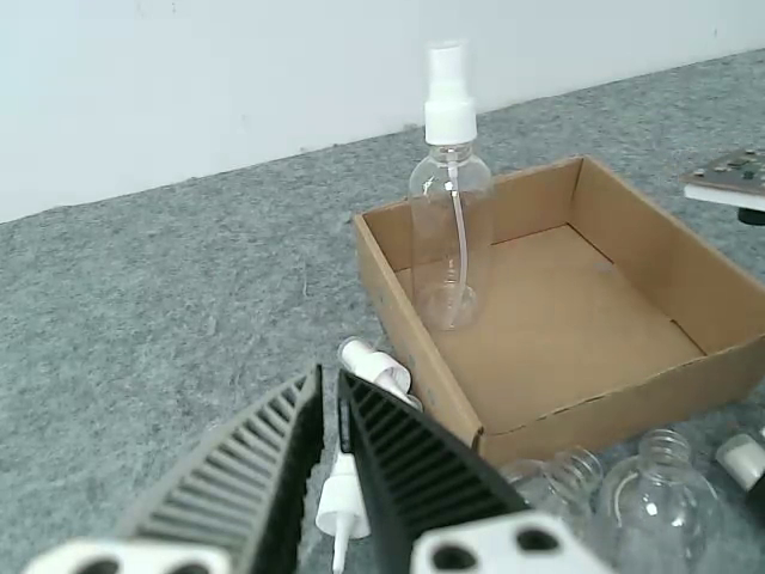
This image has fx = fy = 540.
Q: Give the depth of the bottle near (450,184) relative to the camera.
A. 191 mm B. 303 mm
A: B
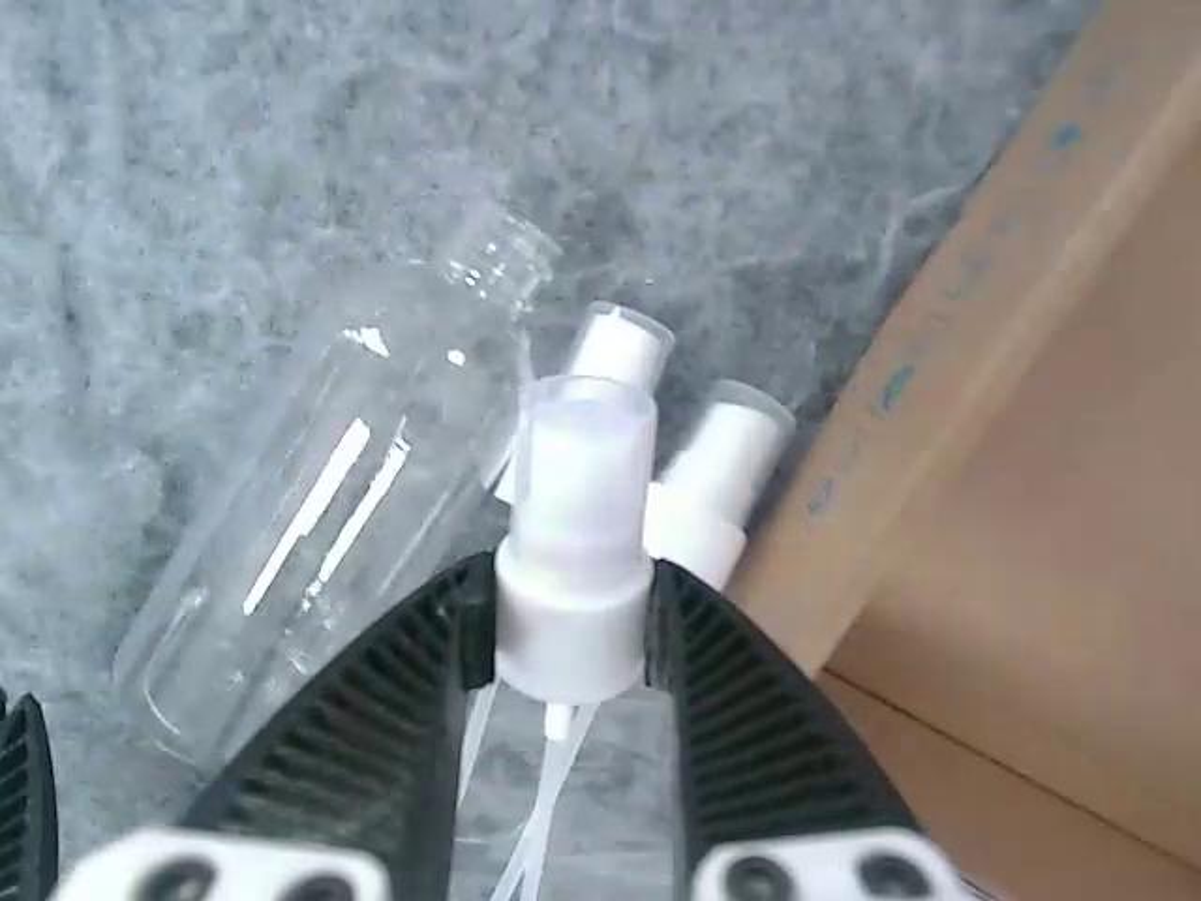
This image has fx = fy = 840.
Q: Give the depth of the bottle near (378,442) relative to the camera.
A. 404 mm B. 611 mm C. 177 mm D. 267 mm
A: C
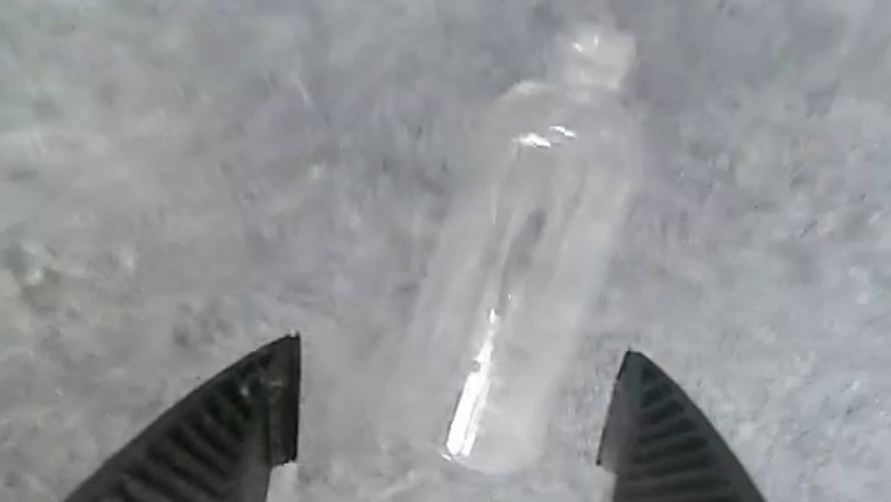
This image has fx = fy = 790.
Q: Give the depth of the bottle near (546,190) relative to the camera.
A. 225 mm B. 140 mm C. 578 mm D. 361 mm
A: A
